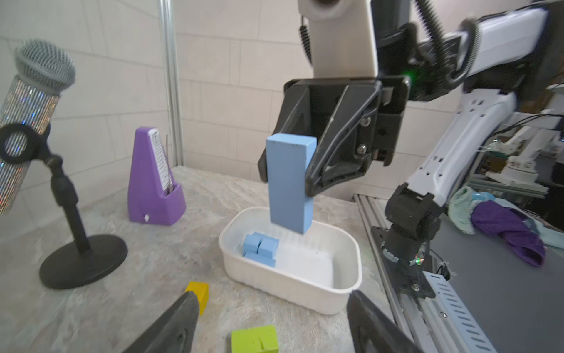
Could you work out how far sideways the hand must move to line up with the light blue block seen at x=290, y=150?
Just about 0.010 m to the right.

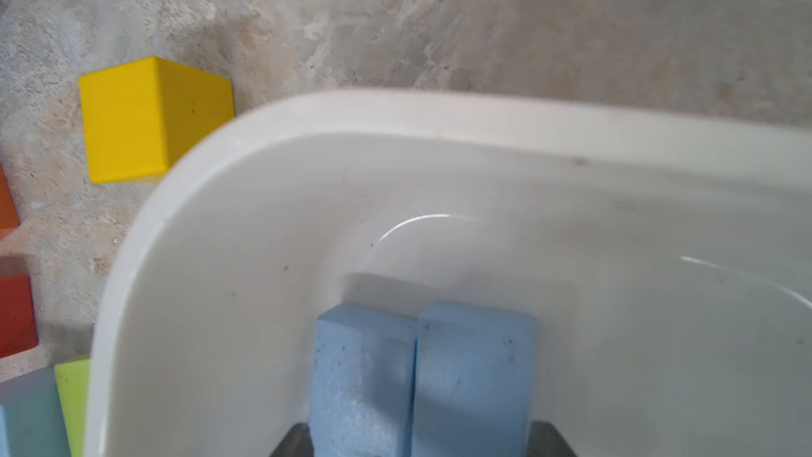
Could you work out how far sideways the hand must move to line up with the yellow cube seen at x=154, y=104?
Just about 0.074 m to the left.

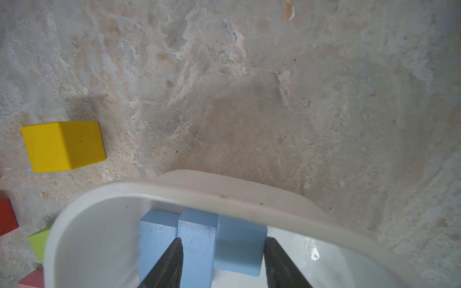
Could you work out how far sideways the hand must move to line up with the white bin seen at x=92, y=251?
Just about 0.075 m to the left.

